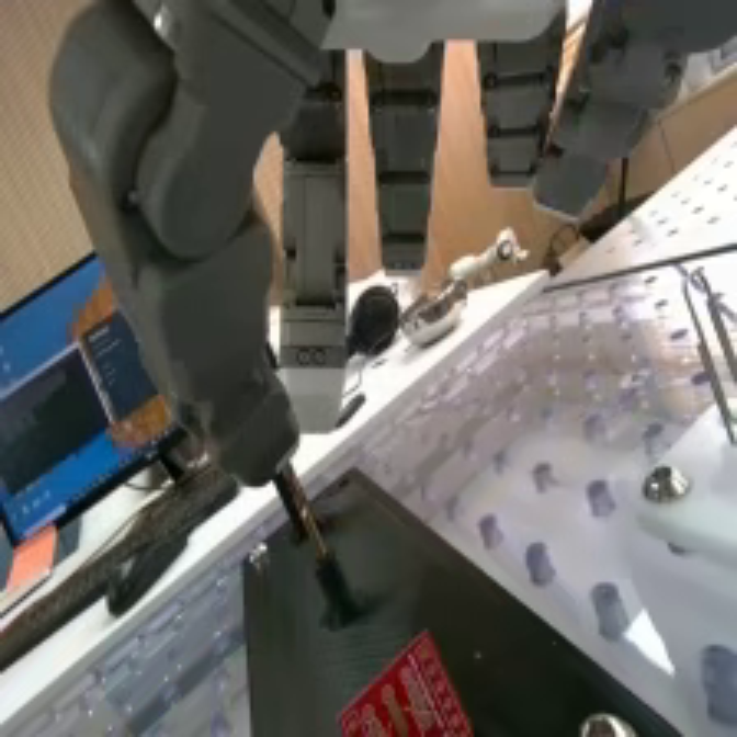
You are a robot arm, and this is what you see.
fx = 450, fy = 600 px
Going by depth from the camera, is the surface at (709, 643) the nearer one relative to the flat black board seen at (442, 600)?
yes
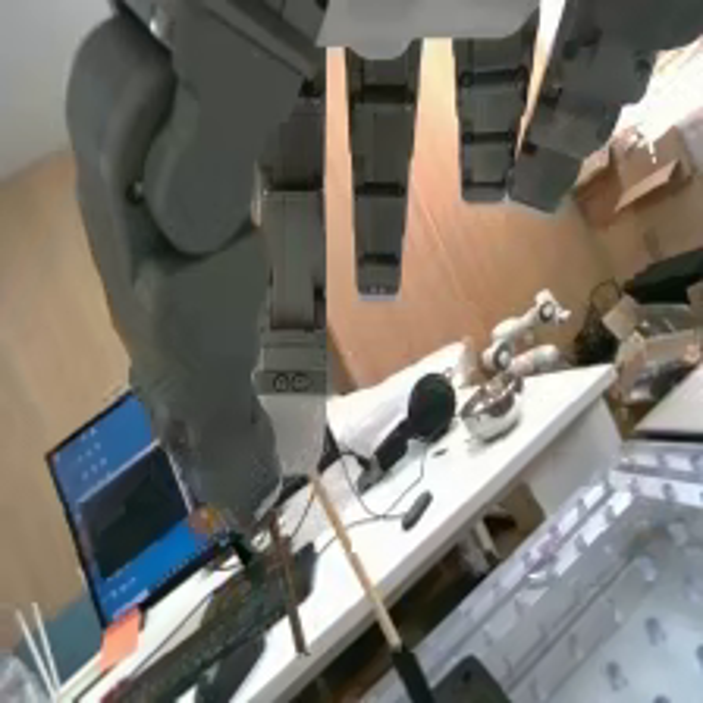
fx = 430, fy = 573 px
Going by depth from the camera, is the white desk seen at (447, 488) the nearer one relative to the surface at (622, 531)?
no
